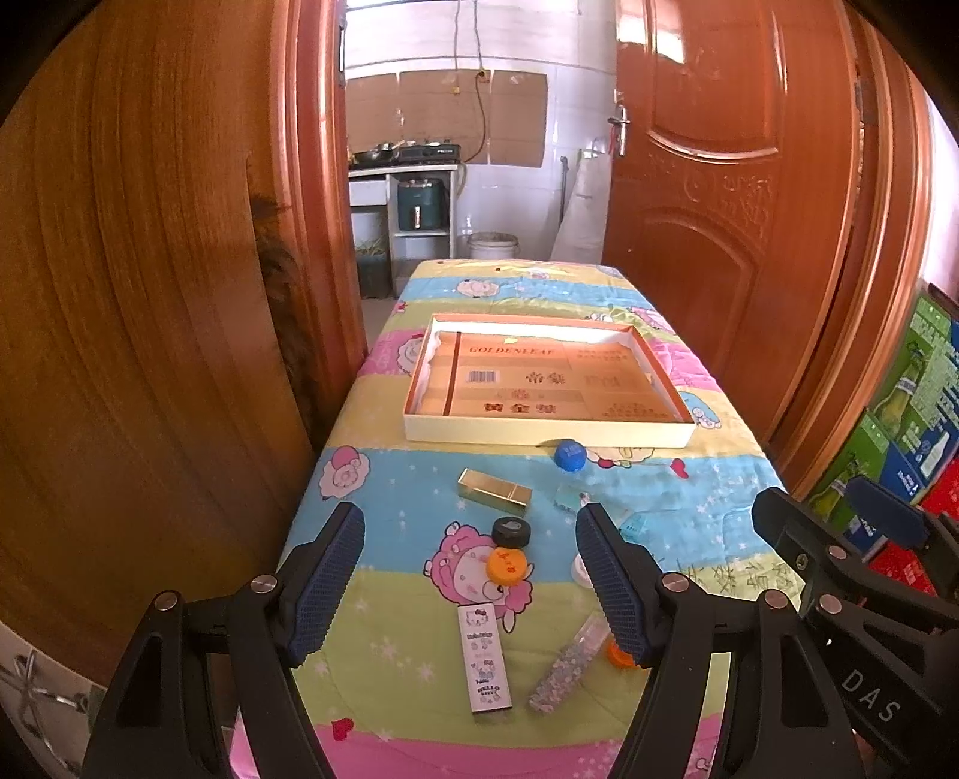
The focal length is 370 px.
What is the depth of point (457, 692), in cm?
18.5
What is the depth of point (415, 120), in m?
1.706
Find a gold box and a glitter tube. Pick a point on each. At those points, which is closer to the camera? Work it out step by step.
Gold box: pixel (495, 486), depth ≈ 30.1 cm
Glitter tube: pixel (570, 663), depth ≈ 18.5 cm
Depths: 18.5 < 30.1
Answer: glitter tube
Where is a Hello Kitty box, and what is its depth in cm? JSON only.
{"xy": [484, 658], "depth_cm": 20.0}
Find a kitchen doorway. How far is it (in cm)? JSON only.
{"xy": [456, 180], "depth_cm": 164.7}
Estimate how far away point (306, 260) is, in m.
0.316
